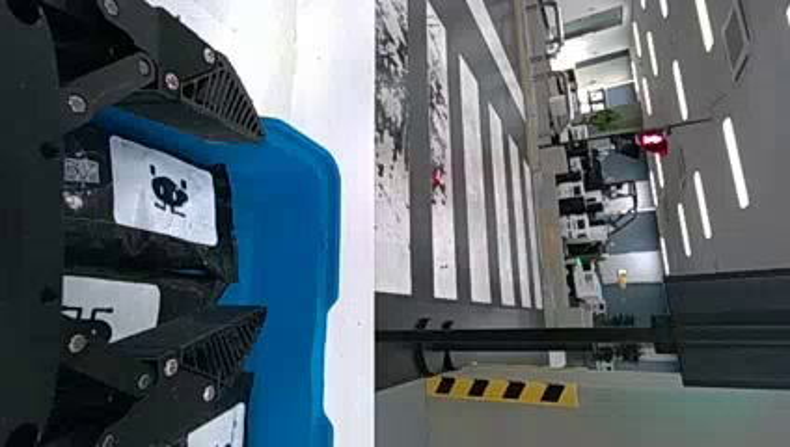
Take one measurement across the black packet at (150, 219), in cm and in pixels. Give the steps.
True span ≈ 7.2 cm
Opposite edges: (145, 271), (157, 151)
Apparent span = √((157 - 145)² + (271 - 151)²) = 121 px
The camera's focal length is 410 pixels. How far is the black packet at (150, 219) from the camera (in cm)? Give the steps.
Depth = focal length · true span / apparent span = 410 · 7.2 / 121 = 24.4 cm
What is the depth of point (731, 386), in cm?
118.0
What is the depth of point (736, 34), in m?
4.450
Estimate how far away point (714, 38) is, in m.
4.983
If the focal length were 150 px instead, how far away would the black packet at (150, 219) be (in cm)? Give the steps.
Depth = focal length · true span / apparent span = 150 · 7.2 / 121 = 8.9 cm
